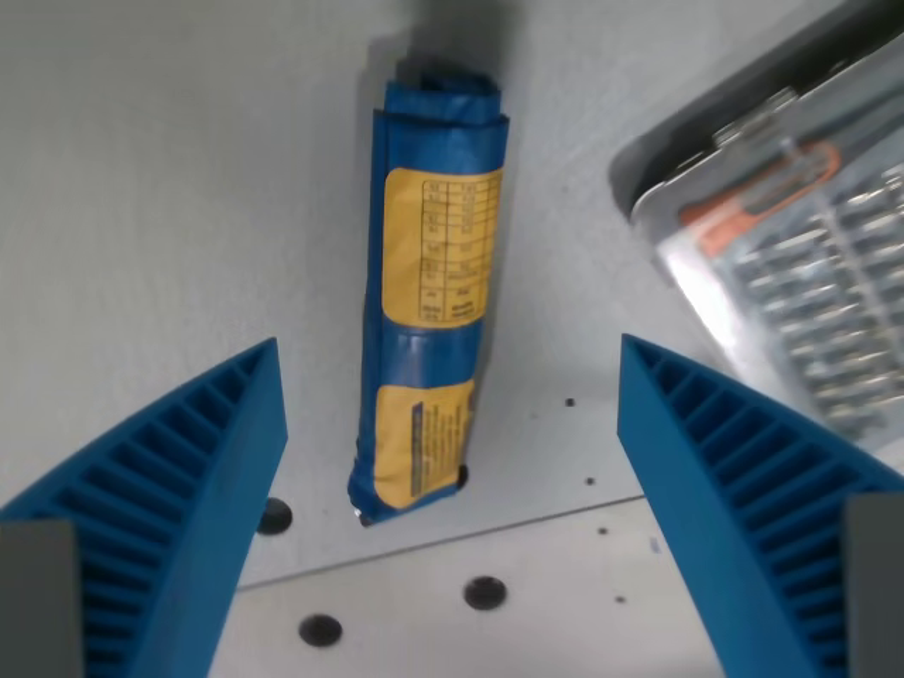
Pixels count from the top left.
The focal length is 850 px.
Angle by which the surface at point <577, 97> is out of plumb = 90 degrees
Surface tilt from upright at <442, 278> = 83 degrees
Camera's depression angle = 64 degrees
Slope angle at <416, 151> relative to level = 19 degrees
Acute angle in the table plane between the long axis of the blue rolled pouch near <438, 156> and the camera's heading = 8 degrees
